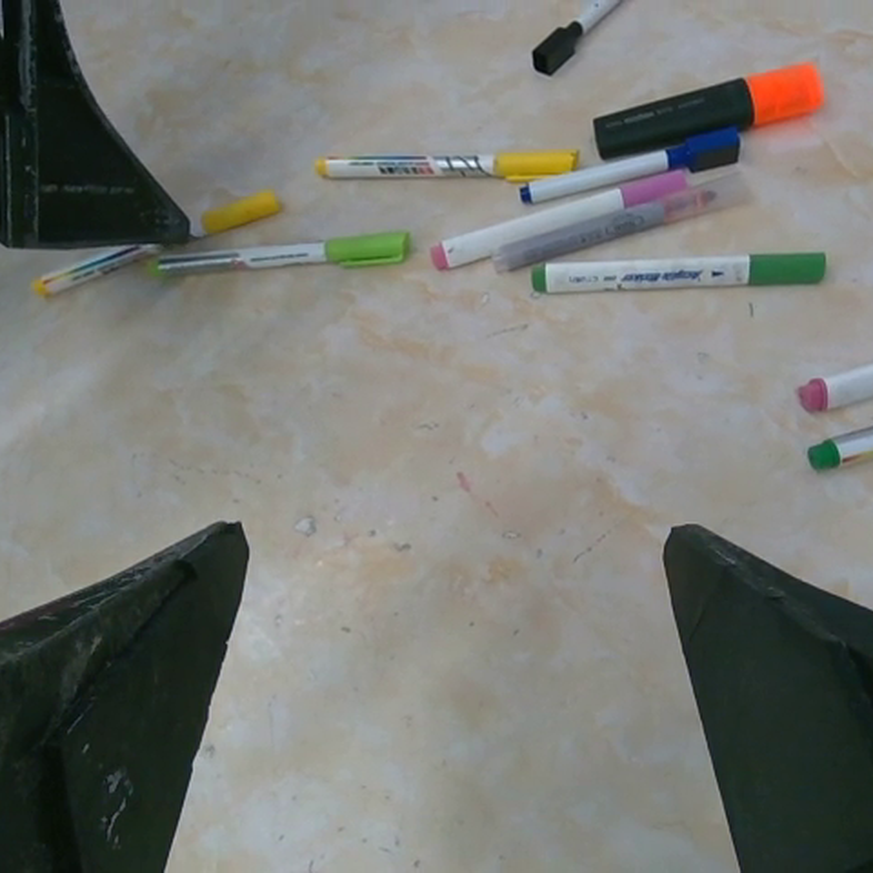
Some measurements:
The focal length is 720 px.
### Do you know how far the fingertips are from the pink cap @ 650,190 in mm?
240 mm

### In the direction the gripper is pointing, how far off is the green cap @ 371,250 in mm?
212 mm

### Left or right of the gripper: the blue cap @ 715,150?
right

